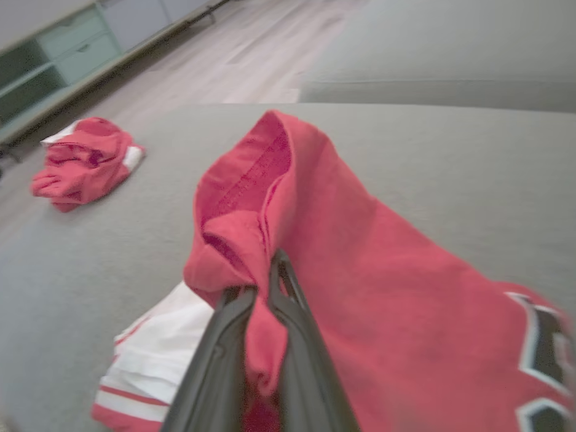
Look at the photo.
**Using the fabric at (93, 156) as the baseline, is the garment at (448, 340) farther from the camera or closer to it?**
closer

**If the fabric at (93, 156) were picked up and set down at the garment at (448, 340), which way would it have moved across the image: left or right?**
right

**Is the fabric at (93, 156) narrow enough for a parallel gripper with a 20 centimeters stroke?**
Yes.

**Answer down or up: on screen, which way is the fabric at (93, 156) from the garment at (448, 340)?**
up

